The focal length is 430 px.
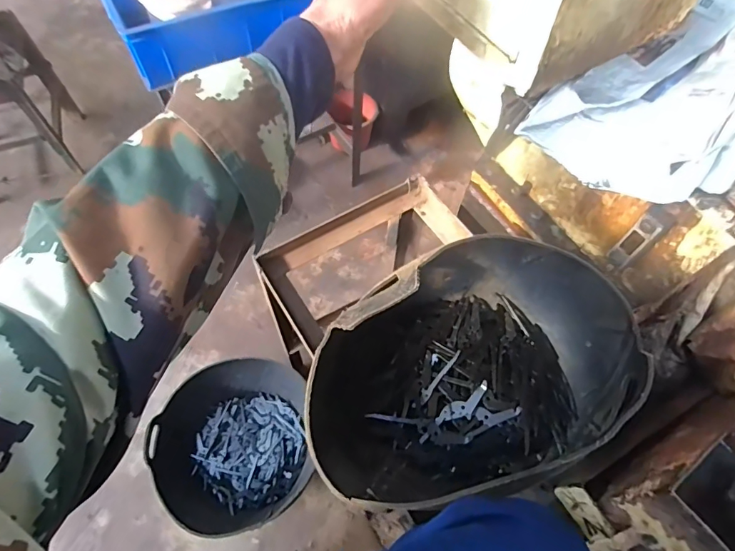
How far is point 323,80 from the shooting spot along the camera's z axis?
1.012 feet

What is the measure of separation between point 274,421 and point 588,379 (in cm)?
90.3

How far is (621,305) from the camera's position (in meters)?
0.576

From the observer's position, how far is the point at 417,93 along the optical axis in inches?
72.71

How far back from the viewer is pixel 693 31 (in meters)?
0.524

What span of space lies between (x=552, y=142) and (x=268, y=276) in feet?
1.668

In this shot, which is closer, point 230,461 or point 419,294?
point 419,294

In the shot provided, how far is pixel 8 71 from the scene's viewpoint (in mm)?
1343

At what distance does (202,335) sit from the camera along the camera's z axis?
153.0cm

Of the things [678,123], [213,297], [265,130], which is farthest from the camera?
[678,123]

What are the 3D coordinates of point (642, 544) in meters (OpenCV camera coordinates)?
(0.293, 0.286, 0.457)

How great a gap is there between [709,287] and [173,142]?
0.568 metres

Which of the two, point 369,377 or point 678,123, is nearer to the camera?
point 678,123

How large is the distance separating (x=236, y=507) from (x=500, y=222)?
98.4cm

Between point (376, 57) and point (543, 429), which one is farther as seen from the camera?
point (376, 57)

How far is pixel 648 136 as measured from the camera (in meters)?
0.514

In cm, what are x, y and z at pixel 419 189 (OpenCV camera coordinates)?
(10.9, -17.9, 89.6)

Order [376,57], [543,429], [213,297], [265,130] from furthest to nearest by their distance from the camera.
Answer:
[376,57]
[543,429]
[213,297]
[265,130]

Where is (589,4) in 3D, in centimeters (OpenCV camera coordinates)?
(16.7, -20.4, 32.4)

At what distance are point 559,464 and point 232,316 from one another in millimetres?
1255

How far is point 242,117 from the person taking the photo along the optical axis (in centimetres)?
26.7

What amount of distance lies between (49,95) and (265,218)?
85.86 inches

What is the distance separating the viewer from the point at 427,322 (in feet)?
2.298
